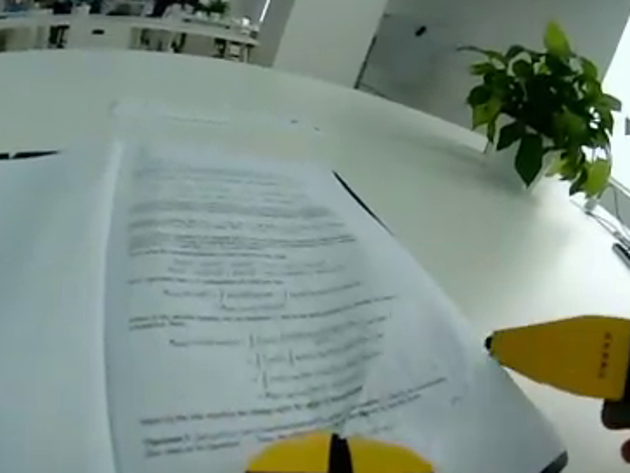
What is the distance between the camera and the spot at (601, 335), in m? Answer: Depth: 0.10 metres.
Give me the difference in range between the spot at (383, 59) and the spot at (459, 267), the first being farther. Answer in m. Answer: Just about 3.03 metres.
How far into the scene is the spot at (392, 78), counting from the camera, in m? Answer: Around 3.22 metres.
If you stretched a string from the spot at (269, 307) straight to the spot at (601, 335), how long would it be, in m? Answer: About 0.14 metres, straight-line.
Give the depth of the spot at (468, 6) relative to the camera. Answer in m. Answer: That's 2.51 metres.
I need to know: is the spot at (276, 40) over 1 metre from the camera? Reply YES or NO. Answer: YES
